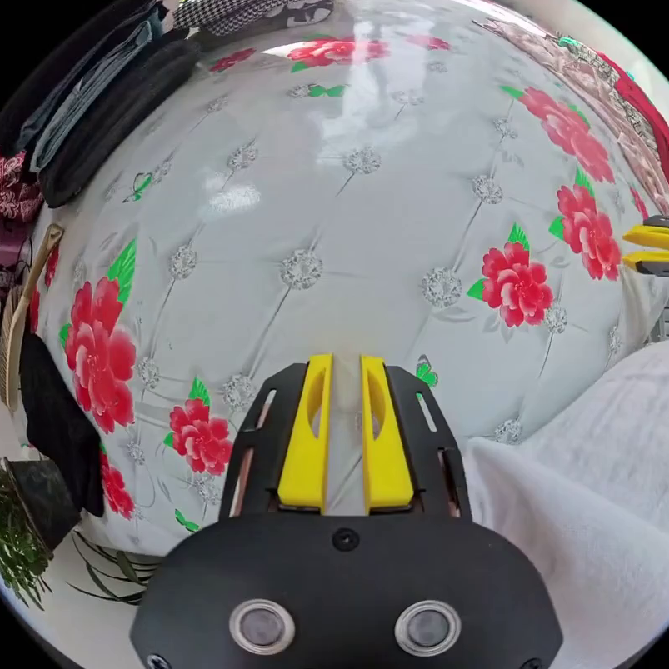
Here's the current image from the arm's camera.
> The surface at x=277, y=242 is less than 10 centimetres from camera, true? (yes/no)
no
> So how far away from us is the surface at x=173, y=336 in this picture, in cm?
19.3 centimetres
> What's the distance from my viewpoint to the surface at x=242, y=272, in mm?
187 millimetres
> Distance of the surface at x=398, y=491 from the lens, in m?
0.058 metres
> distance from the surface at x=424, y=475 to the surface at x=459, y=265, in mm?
165 millimetres
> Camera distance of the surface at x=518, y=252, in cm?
16.3 centimetres
